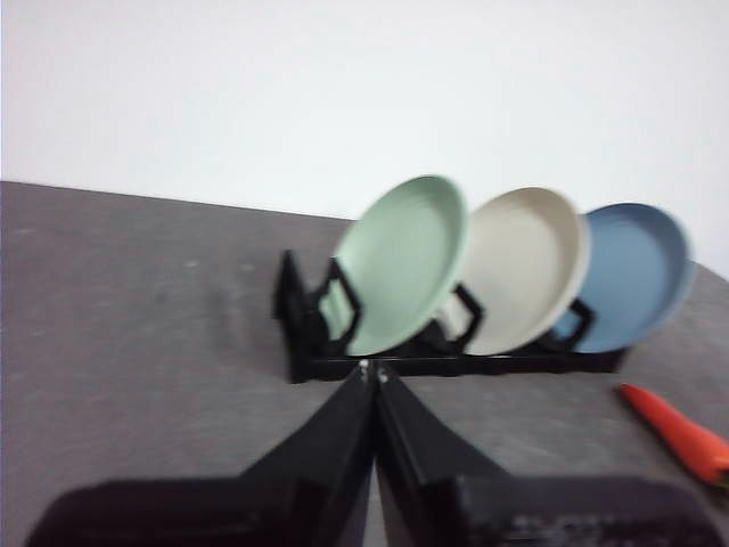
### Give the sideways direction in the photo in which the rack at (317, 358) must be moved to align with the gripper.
Right.

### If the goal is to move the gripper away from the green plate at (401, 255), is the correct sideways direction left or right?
Left.

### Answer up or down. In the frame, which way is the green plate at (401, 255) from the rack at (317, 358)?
Up.

